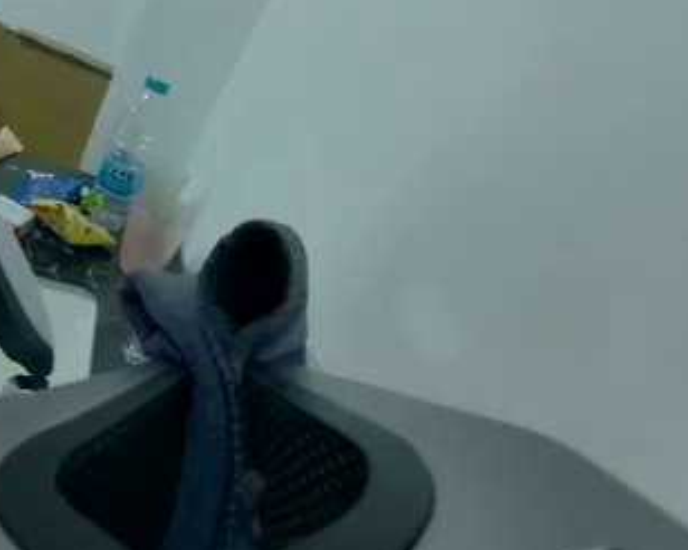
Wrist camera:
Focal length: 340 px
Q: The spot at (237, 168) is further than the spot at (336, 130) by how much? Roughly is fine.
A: About 12 centimetres.
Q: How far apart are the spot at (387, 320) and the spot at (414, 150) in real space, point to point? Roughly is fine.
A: roughly 11 centimetres
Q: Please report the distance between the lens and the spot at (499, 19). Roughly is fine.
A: Looks like 19 centimetres.
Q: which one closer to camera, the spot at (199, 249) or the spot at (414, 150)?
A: The spot at (414, 150) is in front.
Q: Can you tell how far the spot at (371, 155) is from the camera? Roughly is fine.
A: Depth: 25 centimetres.
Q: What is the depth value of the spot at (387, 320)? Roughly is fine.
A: The camera is 22 centimetres from the spot at (387, 320).
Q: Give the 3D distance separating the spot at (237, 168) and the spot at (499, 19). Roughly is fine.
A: roughly 32 centimetres
